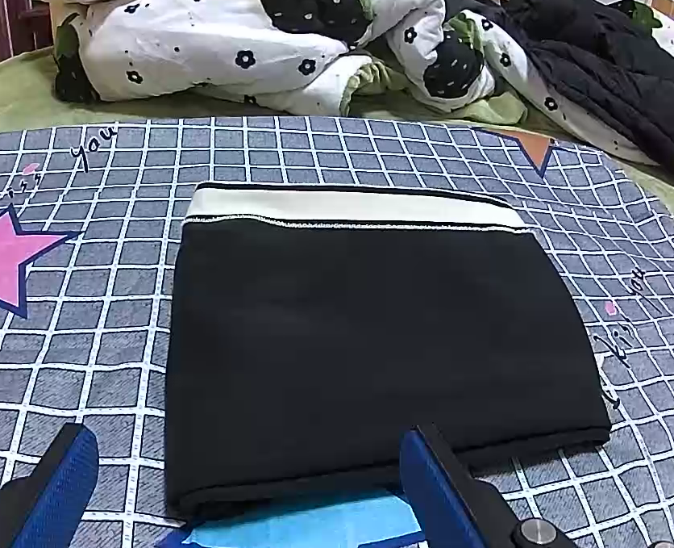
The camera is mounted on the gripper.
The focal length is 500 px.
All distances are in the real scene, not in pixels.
range point (x=487, y=71) to point (x=191, y=407):
82.3 cm
far object point (x=191, y=407) vs point (x=290, y=356):
point (x=290, y=356)
point (x=356, y=529) z-depth:
25.8 cm
point (x=467, y=259) observed depth:
40.9 cm
distance point (x=467, y=259) to point (x=290, y=356):
17.8 cm
